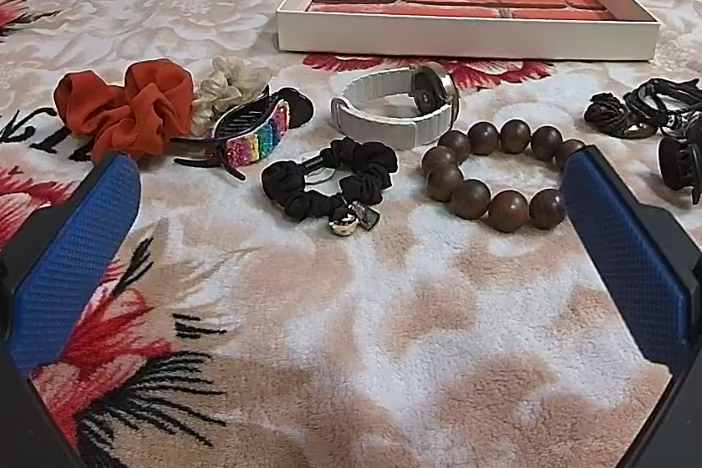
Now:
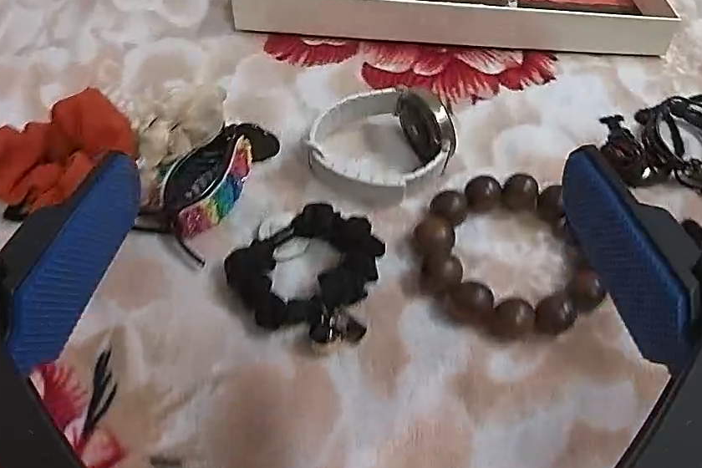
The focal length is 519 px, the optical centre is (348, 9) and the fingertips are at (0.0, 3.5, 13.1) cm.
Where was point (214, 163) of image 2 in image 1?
[258, 114]
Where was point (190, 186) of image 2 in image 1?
[237, 128]
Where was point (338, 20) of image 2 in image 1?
[365, 37]
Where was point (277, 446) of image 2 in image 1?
[291, 306]
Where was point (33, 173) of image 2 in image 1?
[107, 110]
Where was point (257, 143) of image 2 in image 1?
[295, 104]
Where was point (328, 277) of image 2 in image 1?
[348, 180]
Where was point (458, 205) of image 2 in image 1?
[461, 142]
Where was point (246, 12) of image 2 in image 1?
[289, 35]
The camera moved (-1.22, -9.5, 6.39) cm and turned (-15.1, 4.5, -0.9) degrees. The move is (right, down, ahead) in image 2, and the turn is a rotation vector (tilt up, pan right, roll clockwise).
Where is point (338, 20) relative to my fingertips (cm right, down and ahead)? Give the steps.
Match in image 1: (365, 37)
Lens distortion: small
Corrected for the turn = (365, 37) rotated by (15.1, -4.5, 0.9) degrees = (325, -102)
Shift in y = -102 - 20 = -122 px
Pixels from centre = -102 - 9 = -111 px
Depth = (focal length * move down - pixels from centre * move ahead) / shift = (519 * (-9.5) - (-111) * 6.39) / (-122) = (-4930.5 - (-709.29)) / (-122) = -4221.21 / (-122) = 34.6 cm
Right of the camera = (x - centre x) * depth / focal length = (338 - 348) * 34.6 / 519 = -0.7 cm
Down from the camera = (y - centre y) * depth / focal length = (20 - 9) * 34.6 / 519 = 0.7 cm
From the fingertips = (right, down, depth) - fingertips = (-0.7, 0.7, 34.6) - (0.0, 3.5, 13.1) = (-0.7, -2.8, 21.5) cm
Is that point where the fingertips would close? no
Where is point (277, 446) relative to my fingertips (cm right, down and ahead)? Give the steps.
Match in image 1: (291, 306)
Lens distortion: too large to triangulate
Estimated depth ≈ 13.7 cm
Right of the camera ≈ -2.6 cm
Down from the camera ≈ 16.0 cm
From the fingertips = (right, down, depth) - fingertips = (-2.6, 16.0, 13.7) - (0.0, 3.5, 13.1) = (-2.6, 12.5, 0.6) cm
Is that point where the fingertips would close? no
